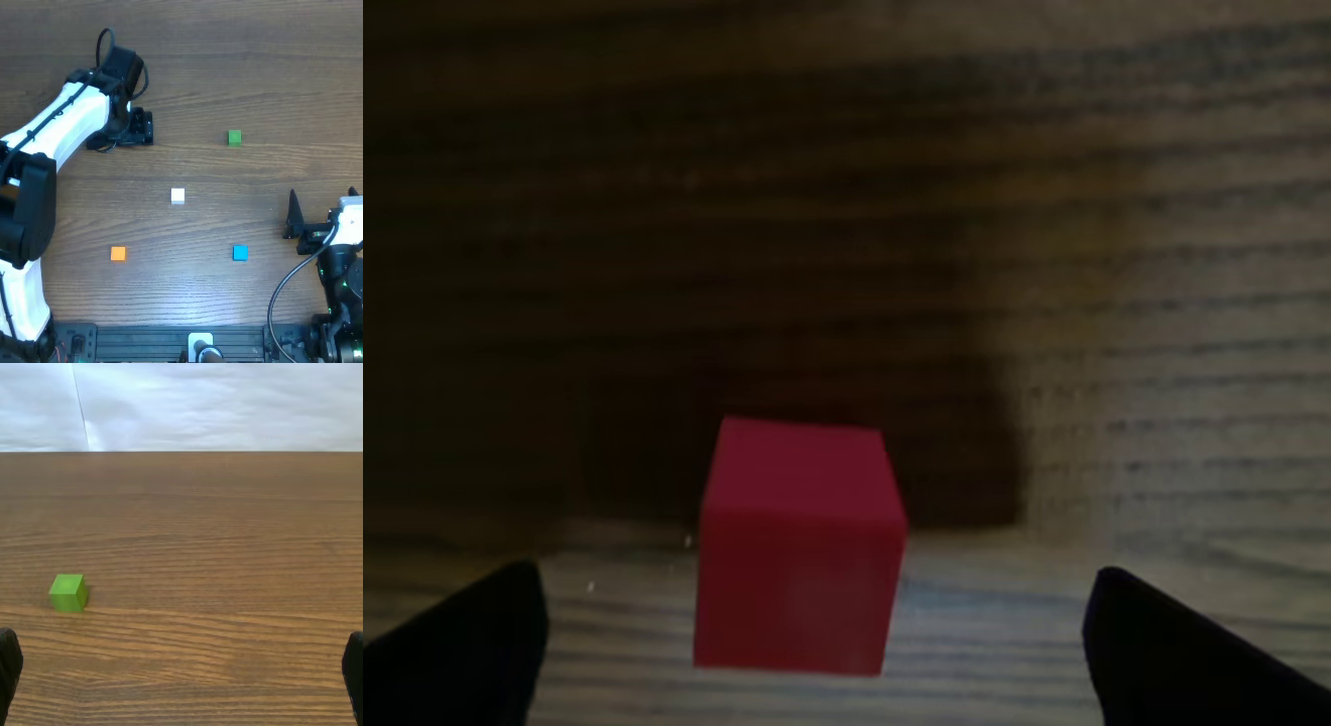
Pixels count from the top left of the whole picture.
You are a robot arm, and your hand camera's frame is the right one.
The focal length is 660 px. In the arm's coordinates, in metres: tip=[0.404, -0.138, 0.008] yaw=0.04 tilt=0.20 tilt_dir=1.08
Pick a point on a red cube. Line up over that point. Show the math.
Red cube: at (795, 545)
Spot straight below the gripper: (808, 606)
Gap right in the image ≈ -0.002 m
Gap up in the image ≈ 0.019 m
Image right, in the arm's axes = (cos(yaw), sin(yaw)) = (cos(0.04), sin(0.04)) = (0.999, 0.040)
Image up, in the arm's axes = (-sin(yaw), cos(yaw)) = (-0.040, 0.999)
Move = gap right × image right + gap up × image up = -0.002 × (0.999, 0.040) + 0.019 × (-0.040, 0.999) = (-0.003, 0.019) m
New position = tip + move = (0.404, -0.138) + (-0.003, 0.019) = (0.401, -0.119) m
Length of the move = √((-0.003)² + 0.019²) = 0.019 m
Lined up already (within 0.02 m)? 0.019 < 0.02, so yes
